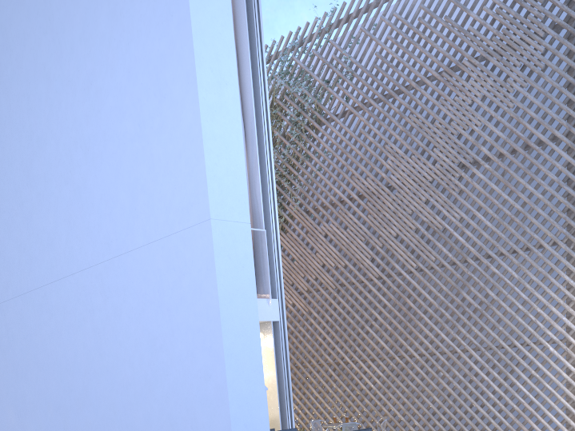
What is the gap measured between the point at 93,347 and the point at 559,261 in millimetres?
4003

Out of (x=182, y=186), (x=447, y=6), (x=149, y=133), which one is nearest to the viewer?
(x=182, y=186)

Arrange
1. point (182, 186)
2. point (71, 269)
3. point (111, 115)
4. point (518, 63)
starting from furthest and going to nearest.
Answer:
point (518, 63), point (71, 269), point (111, 115), point (182, 186)

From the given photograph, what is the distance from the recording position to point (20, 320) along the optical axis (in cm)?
400

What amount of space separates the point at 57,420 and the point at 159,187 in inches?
62.9

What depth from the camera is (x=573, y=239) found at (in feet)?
18.5

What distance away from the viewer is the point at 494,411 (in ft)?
19.0

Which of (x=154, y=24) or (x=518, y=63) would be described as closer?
(x=154, y=24)

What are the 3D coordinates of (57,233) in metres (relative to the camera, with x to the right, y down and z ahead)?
(-1.16, 0.08, 3.62)

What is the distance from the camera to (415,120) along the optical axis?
267 inches

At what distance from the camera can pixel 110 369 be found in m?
3.21

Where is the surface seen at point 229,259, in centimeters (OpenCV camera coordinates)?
(-22, 15, 269)

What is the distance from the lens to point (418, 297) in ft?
21.3

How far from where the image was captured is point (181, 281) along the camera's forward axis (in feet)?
9.17

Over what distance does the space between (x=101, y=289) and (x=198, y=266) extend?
2.62 feet

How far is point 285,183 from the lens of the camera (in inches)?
303

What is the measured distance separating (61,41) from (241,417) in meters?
1.94

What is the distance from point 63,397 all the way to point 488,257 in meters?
4.03

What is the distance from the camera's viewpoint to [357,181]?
7114 mm

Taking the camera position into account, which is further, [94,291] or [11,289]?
[11,289]

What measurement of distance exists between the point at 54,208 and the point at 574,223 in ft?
13.1

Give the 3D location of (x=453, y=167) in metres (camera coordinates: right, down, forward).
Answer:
(1.44, -0.37, 6.46)
